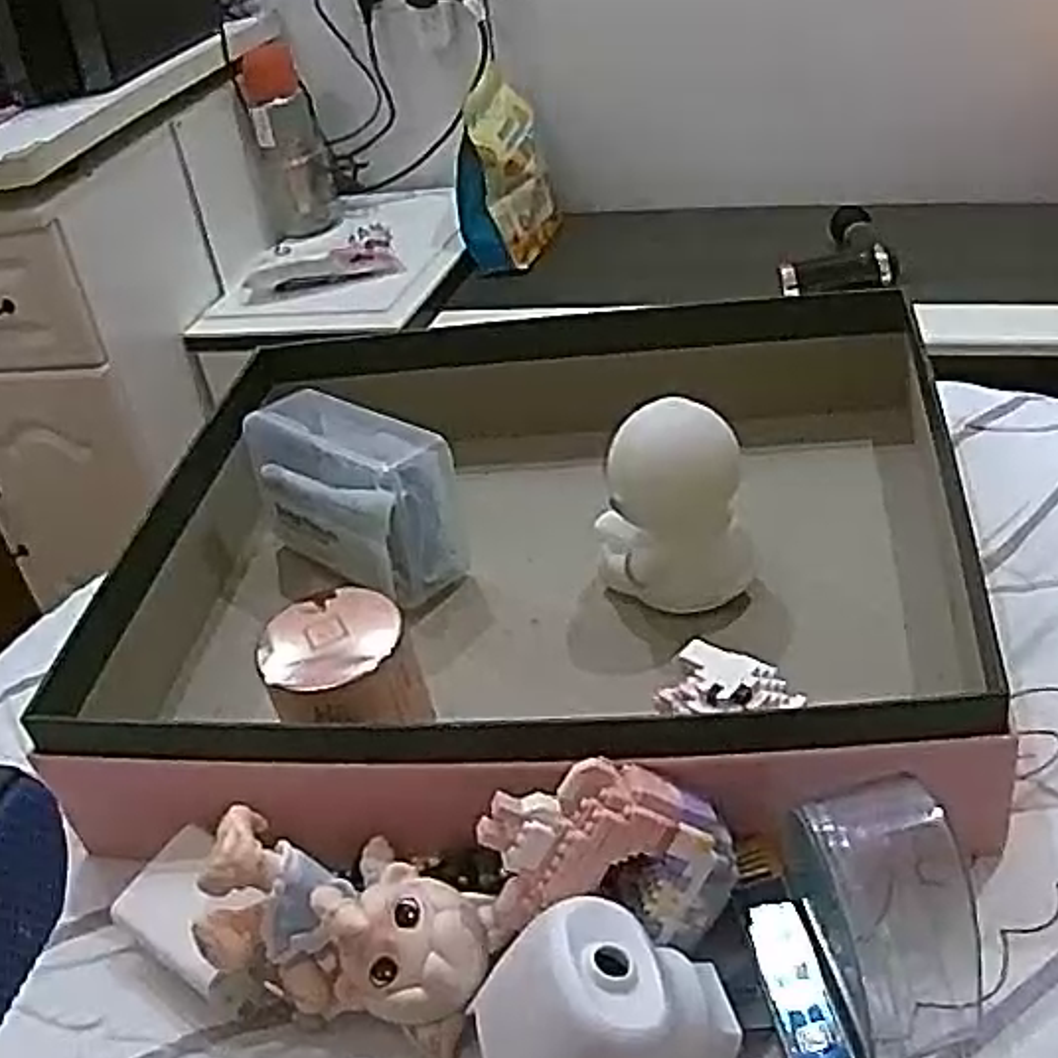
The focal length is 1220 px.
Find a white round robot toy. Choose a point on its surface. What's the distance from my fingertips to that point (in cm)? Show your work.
Where the fingertips would meet: at (573, 770), depth: about 12.9 cm
White round robot toy: at (670, 539), depth: about 39.3 cm
Ahead = object depth - fingertip depth = 39.3 - 12.9 = 26.4 cm
Right of the fingertips: about 3.3 cm
Down from the fingertips: about -0.3 cm
Distance = sqrt(ahead^2 + right^2 + down^2) = sqrt(26.4^2 + 3.3^2 + (-0.3)^2) = 26.6 cm
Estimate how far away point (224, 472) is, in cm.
47.2
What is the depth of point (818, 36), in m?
1.398
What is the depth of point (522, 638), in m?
0.412
